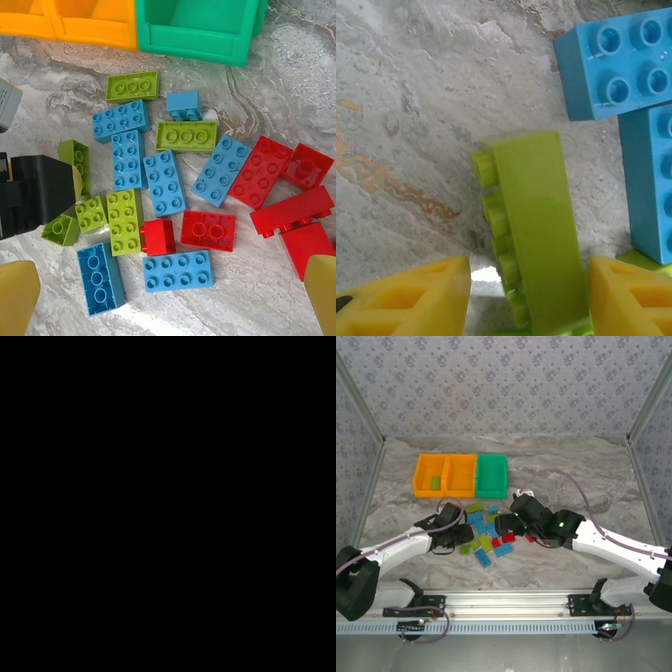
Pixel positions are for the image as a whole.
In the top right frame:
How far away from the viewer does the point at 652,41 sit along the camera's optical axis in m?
0.09

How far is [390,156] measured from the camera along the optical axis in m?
0.10

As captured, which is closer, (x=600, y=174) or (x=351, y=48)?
(x=351, y=48)

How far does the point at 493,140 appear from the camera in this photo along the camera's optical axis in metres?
0.08

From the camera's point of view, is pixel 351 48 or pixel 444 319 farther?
pixel 351 48

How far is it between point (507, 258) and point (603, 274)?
28 mm

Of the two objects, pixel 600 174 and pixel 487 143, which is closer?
pixel 487 143

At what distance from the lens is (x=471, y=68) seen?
0.10 m

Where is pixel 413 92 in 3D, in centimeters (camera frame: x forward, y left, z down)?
(9.6, 3.1, -2.6)

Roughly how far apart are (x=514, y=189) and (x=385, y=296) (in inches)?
1.65

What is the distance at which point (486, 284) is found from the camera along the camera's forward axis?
0.11 metres

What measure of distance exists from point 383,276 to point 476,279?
0.03m

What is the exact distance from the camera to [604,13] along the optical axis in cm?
10.6

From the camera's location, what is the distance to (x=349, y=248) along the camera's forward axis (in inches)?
3.87

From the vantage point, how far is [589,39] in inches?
3.43

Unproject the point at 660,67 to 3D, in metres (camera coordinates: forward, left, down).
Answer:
(0.090, -0.054, -0.035)
